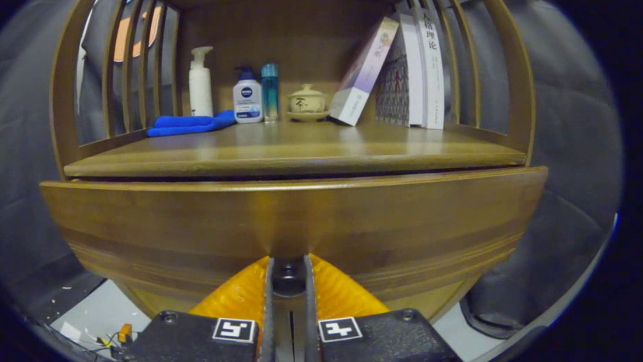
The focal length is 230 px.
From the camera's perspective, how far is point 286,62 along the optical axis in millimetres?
413

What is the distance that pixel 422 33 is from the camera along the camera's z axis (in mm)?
268

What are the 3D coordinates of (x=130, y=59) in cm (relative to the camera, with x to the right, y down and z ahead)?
(-29.3, -21.9, 20.2)

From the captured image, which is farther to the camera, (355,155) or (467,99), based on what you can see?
(467,99)

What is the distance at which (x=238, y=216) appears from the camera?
0.441ft

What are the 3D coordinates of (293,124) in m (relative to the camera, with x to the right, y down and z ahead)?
(-0.047, -0.113, 0.378)

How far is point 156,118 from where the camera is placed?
323 mm

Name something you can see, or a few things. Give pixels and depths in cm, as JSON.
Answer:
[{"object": "drawer", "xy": [291, 222], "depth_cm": 13.8}]

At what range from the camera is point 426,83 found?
12.13 inches

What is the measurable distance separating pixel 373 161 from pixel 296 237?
3.07 inches

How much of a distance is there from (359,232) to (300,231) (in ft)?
0.127

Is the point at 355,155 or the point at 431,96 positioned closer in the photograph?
the point at 355,155

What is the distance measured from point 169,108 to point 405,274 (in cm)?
51.9

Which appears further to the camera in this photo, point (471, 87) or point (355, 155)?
point (471, 87)

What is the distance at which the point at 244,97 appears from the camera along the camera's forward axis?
0.400 meters

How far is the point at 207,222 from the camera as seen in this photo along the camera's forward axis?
0.441 ft

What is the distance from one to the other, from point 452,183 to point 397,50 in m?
0.317

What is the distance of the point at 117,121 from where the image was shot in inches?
8.67
